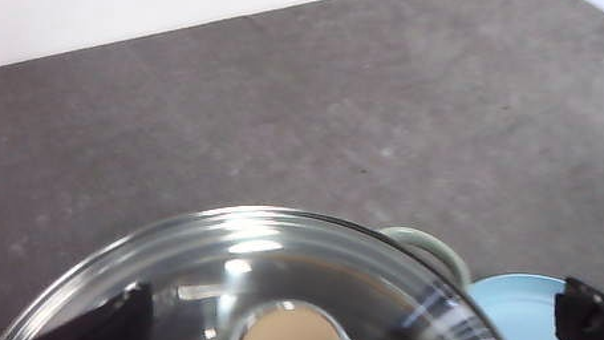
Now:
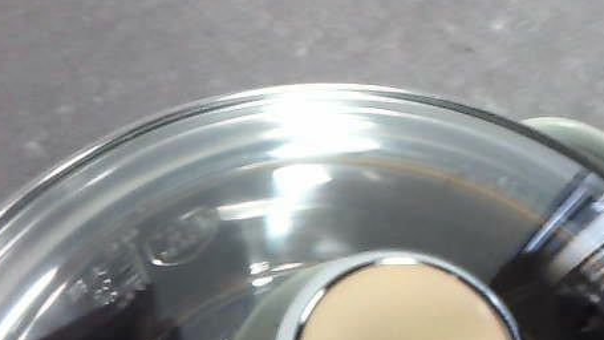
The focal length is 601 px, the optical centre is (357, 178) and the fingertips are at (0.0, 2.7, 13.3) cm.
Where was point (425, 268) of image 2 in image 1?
[306, 311]
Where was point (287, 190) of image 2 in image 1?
[232, 278]
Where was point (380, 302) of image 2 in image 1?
[283, 326]
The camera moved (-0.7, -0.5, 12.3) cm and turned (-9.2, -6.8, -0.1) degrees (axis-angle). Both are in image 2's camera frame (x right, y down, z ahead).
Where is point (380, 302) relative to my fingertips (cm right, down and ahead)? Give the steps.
In image 1: (283, 326)
Lens distortion: small
With the camera's turn undone = (283, 326) rotated by (9.2, 6.8, 0.1) degrees = (356, 226)
Disparity in y = 226 - 302 = -76 px
Pixels from centre = 226 - 178 = 48 px
Depth = (focal length · move down - pixels from centre · move ahead) / disparity = (601 · (-0.5) - 48 · 12.3) / (-76) = (-300.5 - 590.4) / (-76) = -890.9 / (-76) = 11.7 cm
Right of the camera = (x - centre x) · depth / focal length = (380 - 357) · 11.7 / 601 = 0.4 cm
Down from the camera = (y - centre y) · depth / focal length = (302 - 178) · 11.7 / 601 = 2.4 cm
From the fingertips = (right, down, depth) - fingertips = (0.4, 2.4, 11.7) - (0.0, 2.7, 13.3) = (0.4, -0.3, -1.6) cm
Between the fingers? yes
